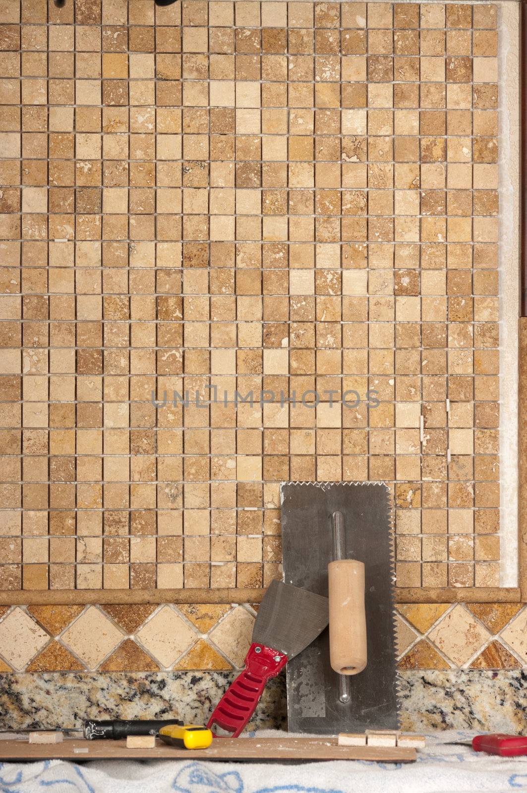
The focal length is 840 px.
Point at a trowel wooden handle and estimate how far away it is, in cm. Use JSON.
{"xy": [347, 616], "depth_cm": 89.1}
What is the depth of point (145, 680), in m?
0.979
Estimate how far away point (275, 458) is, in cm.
98.8
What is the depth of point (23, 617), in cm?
98.0
